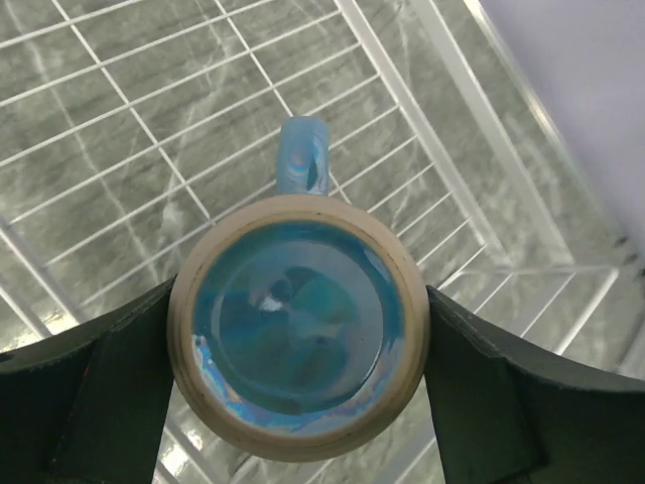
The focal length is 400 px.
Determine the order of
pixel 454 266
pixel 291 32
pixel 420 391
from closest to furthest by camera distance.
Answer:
pixel 291 32 < pixel 420 391 < pixel 454 266

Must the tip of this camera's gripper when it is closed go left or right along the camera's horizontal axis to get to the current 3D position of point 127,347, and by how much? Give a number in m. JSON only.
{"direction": "left", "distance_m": 0.042}

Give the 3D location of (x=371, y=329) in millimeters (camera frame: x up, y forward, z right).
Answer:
(-26, 120, 15)

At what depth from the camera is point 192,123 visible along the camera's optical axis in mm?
276

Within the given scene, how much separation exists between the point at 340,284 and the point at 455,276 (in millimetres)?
271

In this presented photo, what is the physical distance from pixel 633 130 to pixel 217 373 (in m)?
0.518

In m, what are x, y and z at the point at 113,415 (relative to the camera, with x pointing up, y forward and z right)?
(-0.040, 0.091, -0.048)

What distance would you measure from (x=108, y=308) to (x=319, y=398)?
7.27 inches

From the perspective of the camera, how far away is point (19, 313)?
8.94 inches

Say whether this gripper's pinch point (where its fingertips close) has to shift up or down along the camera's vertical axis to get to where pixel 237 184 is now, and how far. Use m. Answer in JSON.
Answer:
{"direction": "up", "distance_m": 0.062}

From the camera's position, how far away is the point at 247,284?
0.398ft

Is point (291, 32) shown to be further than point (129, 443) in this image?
Yes

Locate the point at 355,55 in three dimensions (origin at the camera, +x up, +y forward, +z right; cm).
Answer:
(16.3, 33.9, 2.9)

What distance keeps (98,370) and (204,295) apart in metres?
0.040

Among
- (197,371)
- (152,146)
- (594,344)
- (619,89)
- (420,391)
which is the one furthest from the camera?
(594,344)

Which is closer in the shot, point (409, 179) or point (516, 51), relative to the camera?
point (409, 179)

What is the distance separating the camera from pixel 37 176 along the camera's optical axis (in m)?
0.235

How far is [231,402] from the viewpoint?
0.117 meters

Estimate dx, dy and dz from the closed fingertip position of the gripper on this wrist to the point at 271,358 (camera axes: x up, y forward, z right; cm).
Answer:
(-1.7, -3.0, -0.9)

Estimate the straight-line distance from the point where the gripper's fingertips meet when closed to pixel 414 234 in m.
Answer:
0.220

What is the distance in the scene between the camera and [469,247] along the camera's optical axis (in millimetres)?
375

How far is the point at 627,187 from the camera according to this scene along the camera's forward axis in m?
0.477

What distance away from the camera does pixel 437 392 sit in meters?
0.120

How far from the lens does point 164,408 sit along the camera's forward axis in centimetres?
12.0

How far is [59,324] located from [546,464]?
10.17 inches

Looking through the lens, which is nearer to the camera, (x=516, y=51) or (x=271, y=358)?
(x=271, y=358)

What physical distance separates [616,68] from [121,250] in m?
0.498
